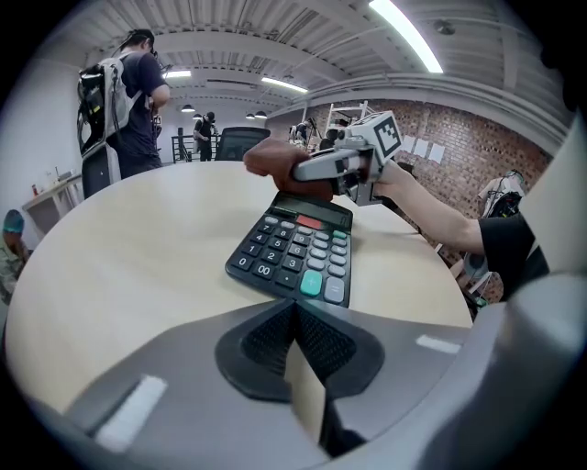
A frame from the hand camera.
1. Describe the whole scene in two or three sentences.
A dark calculator with a red key and a green key lies on a light-coloured table, with the camera's own gripper jaws in the foreground. A person's arm reaches in from the right with a second gripper-like device bearing a black-and-white square marker. Behind the table is a room with a brick wall, a white ceiling with strip lights, and several people, one of them wearing a backpack.
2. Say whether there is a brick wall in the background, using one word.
Yes
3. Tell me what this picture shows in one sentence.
A wide-angle gripper camera view shows a black calculator on a pale round table, with another hand-held device reaching in from the right and people in the room behind.
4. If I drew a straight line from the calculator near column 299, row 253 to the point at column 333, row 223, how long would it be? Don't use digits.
seventy-six millimetres
